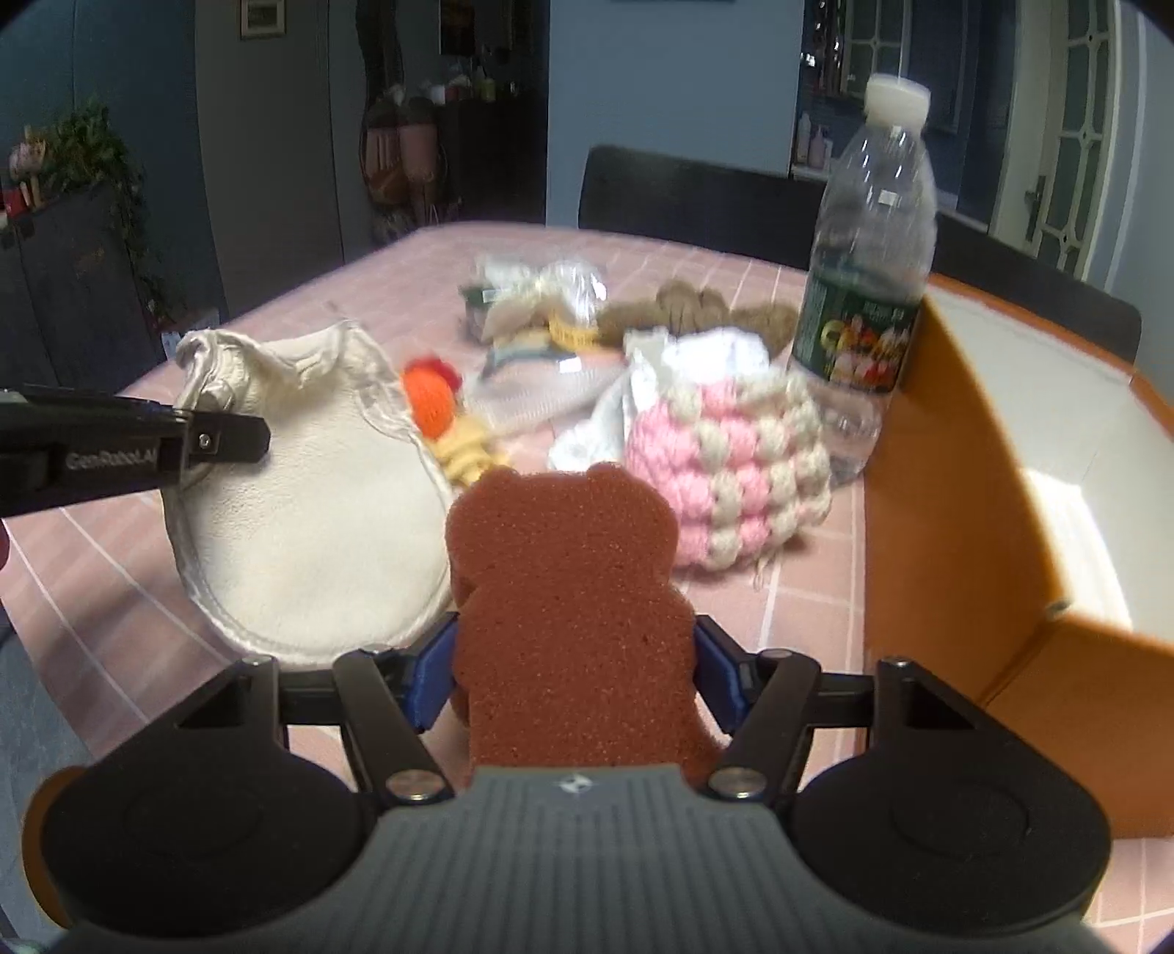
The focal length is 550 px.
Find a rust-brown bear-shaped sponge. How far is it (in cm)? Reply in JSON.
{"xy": [572, 664], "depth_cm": 12.9}
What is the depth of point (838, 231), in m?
0.215
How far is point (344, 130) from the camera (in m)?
2.103
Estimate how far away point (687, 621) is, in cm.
13.8
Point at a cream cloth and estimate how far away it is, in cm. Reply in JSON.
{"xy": [312, 555], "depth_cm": 17.5}
